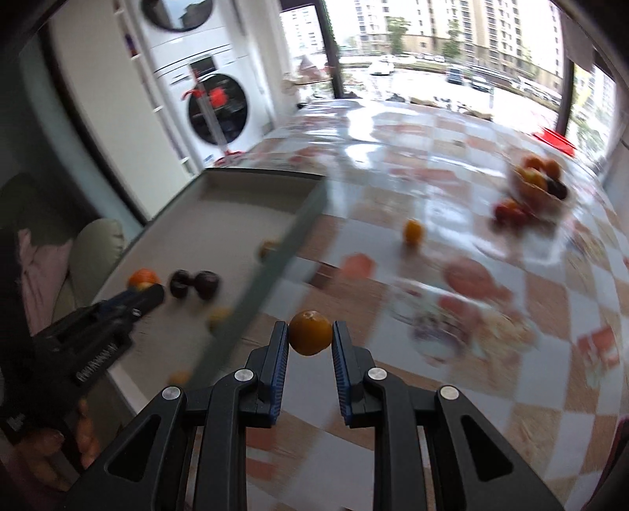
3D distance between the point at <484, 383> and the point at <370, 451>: 3.8 inches
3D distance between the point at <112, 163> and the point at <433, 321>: 39.5 inches
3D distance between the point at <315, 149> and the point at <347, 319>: 11.6 inches
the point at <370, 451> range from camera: 4.8 inches
